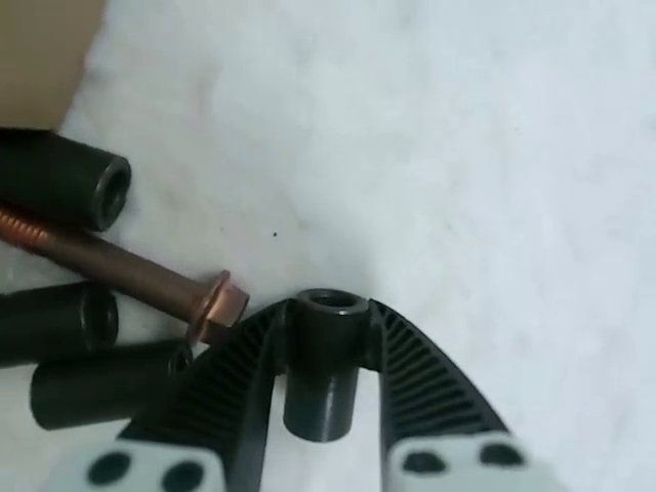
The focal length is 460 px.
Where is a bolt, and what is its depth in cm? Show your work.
Location: (113, 263)
Opposite edges: (22, 250), (241, 315)
Span in pixels = √((241 - 22)² + (315 - 250)²) = 228 px
Physical span ≈ 5.2 cm
Depth = focal length × physical span / span in pixels = 460 × 5.2 / 228 = 10.5 cm
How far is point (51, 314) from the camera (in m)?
0.10
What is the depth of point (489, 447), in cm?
7.6
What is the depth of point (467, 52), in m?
0.11
